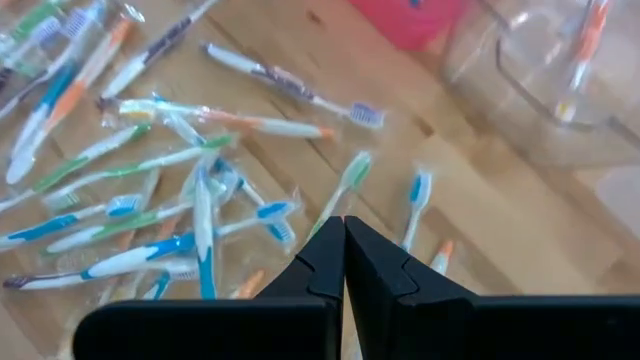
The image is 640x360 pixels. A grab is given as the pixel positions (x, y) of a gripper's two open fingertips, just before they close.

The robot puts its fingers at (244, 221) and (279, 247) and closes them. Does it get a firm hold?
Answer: No

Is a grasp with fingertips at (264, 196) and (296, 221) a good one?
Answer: Yes

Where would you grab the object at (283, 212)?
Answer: [[259, 202], [293, 229]]

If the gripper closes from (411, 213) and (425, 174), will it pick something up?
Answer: No

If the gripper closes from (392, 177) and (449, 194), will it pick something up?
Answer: Yes

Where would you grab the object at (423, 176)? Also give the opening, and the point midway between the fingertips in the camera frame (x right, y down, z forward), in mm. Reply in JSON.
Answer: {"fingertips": [[397, 188], [440, 199]], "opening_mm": 36, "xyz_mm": [84, 13, 270]}

